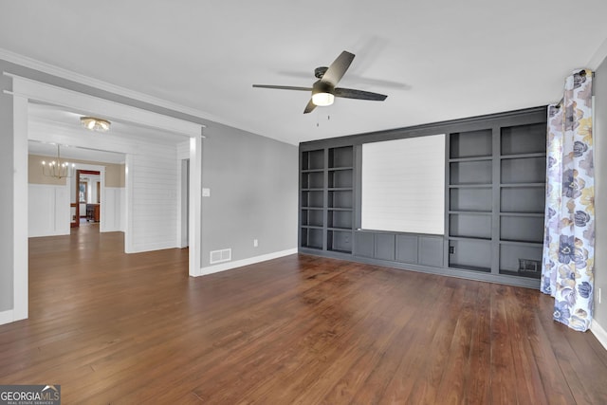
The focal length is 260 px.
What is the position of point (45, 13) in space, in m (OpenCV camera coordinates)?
(-1.90, -1.39, 1.93)

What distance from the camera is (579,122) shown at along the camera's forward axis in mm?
2533

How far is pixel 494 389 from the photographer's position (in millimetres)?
1681

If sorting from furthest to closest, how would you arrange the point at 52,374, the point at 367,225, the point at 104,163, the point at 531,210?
the point at 104,163 > the point at 367,225 > the point at 531,210 > the point at 52,374

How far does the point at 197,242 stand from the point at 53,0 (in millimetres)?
3071

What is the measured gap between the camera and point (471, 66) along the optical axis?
2.60 m

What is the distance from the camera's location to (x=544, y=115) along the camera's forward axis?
366 cm

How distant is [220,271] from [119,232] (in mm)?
6454

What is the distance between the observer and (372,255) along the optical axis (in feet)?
16.9

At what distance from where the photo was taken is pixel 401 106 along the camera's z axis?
3707mm

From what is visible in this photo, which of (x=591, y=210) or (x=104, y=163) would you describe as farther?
(x=104, y=163)

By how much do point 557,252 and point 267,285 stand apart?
3787mm

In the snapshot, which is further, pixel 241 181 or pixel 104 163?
pixel 104 163

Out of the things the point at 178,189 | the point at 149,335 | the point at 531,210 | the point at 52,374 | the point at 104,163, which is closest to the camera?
the point at 52,374

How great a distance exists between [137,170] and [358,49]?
5610 mm

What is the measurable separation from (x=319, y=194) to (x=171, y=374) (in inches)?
188

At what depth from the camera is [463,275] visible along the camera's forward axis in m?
4.21

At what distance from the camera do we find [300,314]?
2.78 m

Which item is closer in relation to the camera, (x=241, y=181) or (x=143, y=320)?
(x=143, y=320)

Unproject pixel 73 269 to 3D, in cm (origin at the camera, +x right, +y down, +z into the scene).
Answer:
(-377, 110, 430)

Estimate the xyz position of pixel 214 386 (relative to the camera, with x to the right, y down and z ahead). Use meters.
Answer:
(-0.57, 1.18, 1.68)

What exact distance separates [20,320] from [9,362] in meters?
0.90

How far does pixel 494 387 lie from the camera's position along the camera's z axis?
1.70 meters
